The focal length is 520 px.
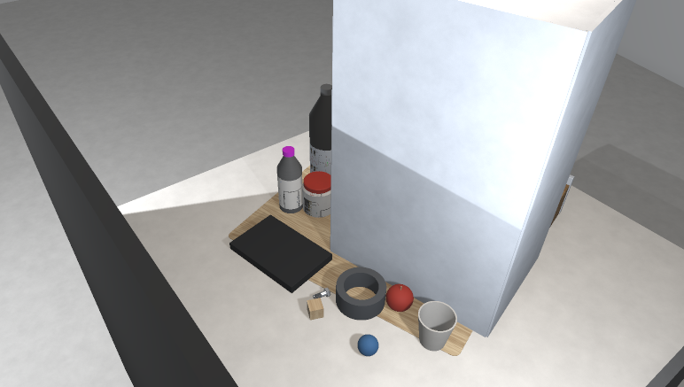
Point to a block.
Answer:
(314, 308)

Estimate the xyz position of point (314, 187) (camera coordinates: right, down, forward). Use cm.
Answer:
(-6.8, -1.5, 130.8)

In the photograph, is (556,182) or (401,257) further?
(401,257)

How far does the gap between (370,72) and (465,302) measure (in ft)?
1.65

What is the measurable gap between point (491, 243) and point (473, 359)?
0.864 feet

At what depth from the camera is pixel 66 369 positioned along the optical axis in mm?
1746

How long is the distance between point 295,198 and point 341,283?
305 mm

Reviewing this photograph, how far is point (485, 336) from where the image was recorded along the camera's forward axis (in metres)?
1.09

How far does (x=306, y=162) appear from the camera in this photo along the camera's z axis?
1552 millimetres

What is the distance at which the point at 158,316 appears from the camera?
16.71 inches

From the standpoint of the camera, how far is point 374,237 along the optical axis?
1.14 metres

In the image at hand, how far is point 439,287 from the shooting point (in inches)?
43.27

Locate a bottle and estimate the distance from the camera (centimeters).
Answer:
(290, 181), 130.7 centimeters

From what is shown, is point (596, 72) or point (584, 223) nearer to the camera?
point (596, 72)

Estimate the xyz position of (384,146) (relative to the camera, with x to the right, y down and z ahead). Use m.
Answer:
(0.081, -0.088, 0.987)

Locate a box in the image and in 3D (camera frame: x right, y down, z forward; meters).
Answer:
(281, 252), at (-0.143, 0.140, 1.233)

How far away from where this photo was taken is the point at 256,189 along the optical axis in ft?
4.75

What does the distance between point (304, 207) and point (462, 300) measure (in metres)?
0.48

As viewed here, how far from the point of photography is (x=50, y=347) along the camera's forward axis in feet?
5.94

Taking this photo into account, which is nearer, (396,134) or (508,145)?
(508,145)
